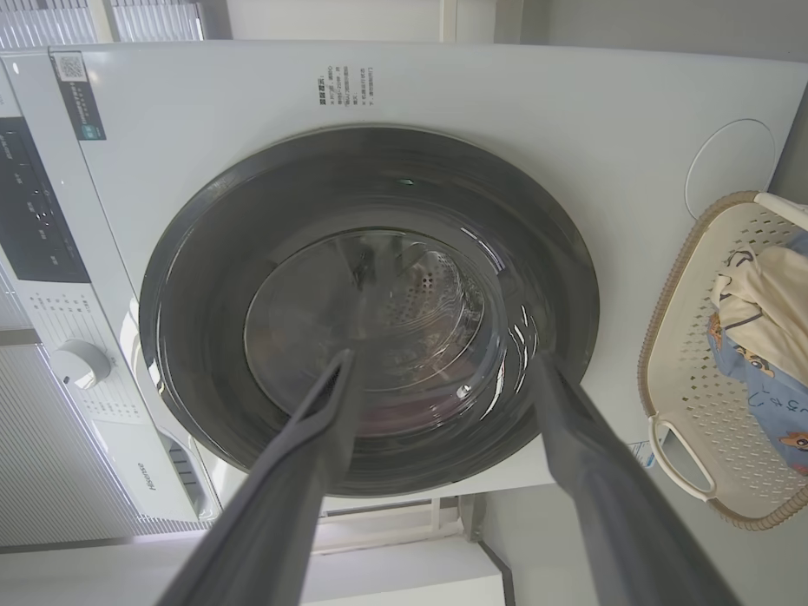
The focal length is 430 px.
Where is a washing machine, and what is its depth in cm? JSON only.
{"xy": [218, 183], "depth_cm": 34.5}
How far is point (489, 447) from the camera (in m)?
0.581
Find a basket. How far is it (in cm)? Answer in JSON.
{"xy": [758, 491], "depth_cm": 43.0}
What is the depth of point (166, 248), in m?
0.365
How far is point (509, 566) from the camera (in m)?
1.717
